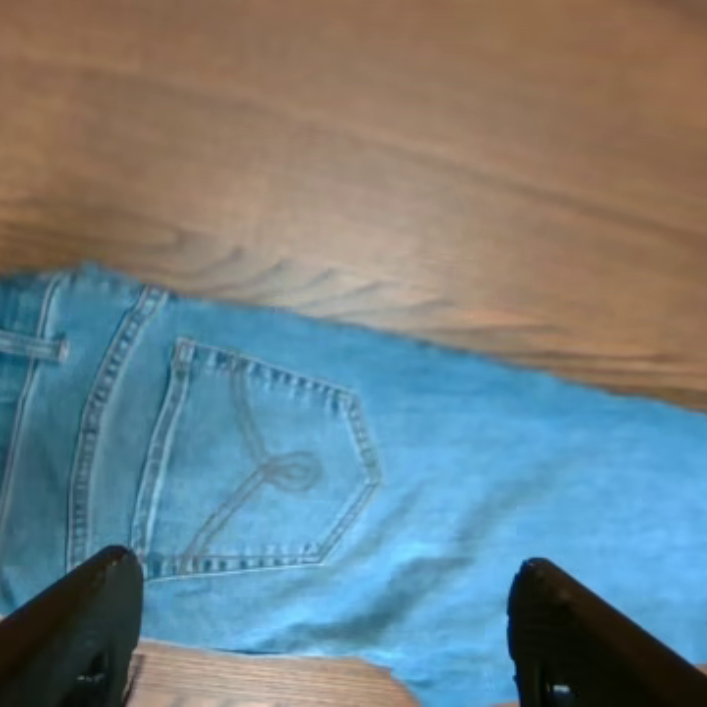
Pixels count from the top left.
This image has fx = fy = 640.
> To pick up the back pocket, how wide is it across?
14.8 cm.
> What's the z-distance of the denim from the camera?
43.5 cm.
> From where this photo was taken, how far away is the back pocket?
42.4 cm.
